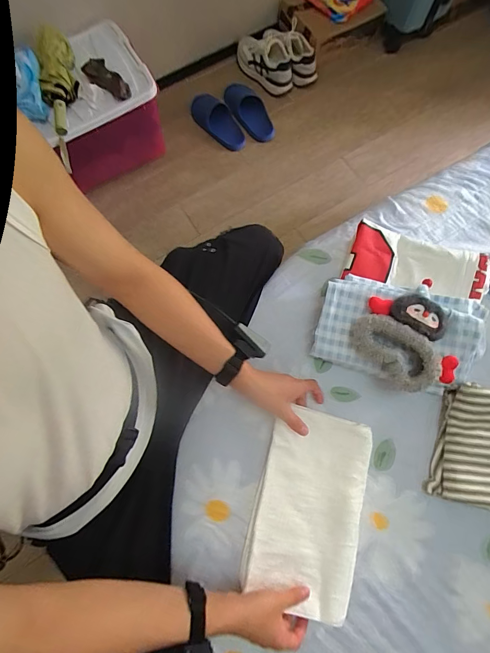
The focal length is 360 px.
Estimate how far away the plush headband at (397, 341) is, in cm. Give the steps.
Edge pixels: (349, 329), (445, 329)
Physical size across the view: about 16.2 cm
Apparent size = 445 - 349 = 96 px
Depth = focal length * physical size / apparent size = 360 * 16.2 / 96 = 60.8 cm
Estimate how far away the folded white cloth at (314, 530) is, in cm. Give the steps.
Edge pixels: (335, 417), (287, 614)
Physical size across the view: about 33.6 cm
Apparent size = sqrt((335 - 287)^2 + (614 - 417)^2) = 203 px
Depth = focal length * physical size / apparent size = 360 * 33.6 / 203 = 59.6 cm
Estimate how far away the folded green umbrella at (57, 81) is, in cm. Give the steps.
Edge pixels: (47, 26), (64, 137)
Physical size across the view: about 31.0 cm
Apparent size = sqrt((64 - 47)^2 + (137 - 26)^2) = 112 px
Depth = focal length * physical size / apparent size = 360 * 31.0 / 112 = 99.6 cm
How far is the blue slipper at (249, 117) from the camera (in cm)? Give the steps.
Edge pixels: (230, 84), (270, 140)
Physical size across the view: about 25.1 cm
Apparent size = sqrt((270 - 230)^2 + (140 - 84)^2) = 69 px
Depth = focal length * physical size / apparent size = 360 * 25.1 / 69 = 131.0 cm
